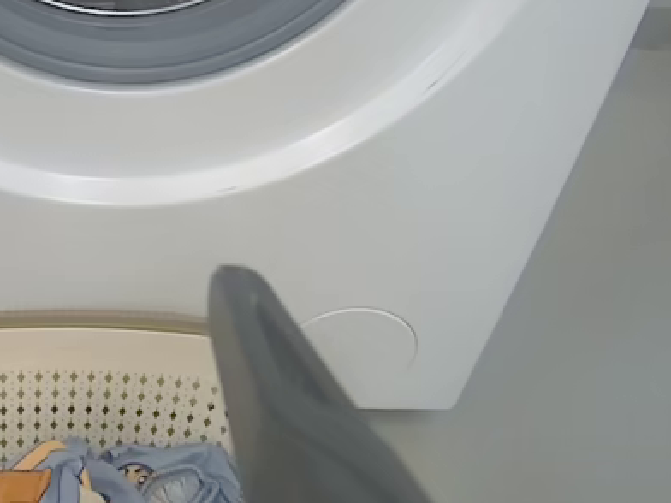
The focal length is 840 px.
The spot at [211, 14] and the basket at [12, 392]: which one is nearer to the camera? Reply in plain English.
Should be the spot at [211, 14].
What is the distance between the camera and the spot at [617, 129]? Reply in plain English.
The spot at [617, 129] sits about 121.0 centimetres away.
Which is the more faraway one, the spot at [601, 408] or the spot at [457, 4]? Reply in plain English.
That would be the spot at [601, 408].
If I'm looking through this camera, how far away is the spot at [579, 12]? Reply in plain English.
I'd say 50.0 centimetres.
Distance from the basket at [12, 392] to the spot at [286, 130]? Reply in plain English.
I'd say 24.8 centimetres.
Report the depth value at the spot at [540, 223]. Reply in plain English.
The spot at [540, 223] sits about 59.6 centimetres away.
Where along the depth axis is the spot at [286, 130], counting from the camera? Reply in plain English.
Roughly 52.0 centimetres.
